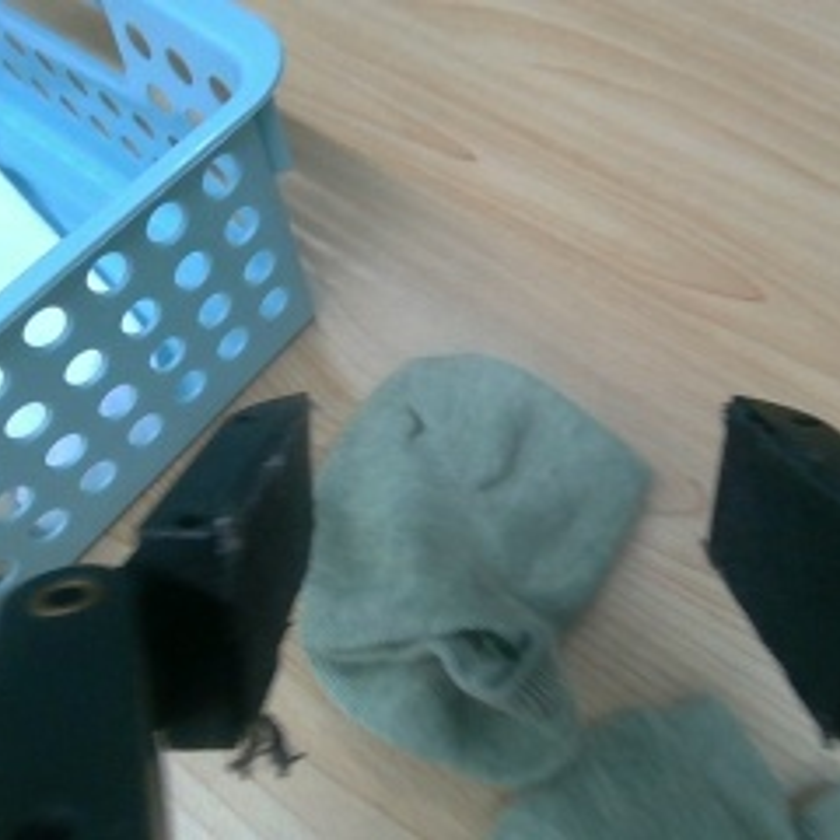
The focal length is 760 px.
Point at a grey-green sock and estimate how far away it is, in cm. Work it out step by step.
Pixel: (481, 484)
Edge pixels: (409, 748), (512, 370)
Size in pixels = √((512 - 409)² + (748 - 370)²) = 392 px
Actual size ≈ 8.6 cm
Distance from the camera = focal length × actual size / size in pixels = 760 × 8.6 / 392 = 16.7 cm
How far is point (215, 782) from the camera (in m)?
0.167
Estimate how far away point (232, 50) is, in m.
0.149
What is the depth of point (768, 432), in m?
0.089
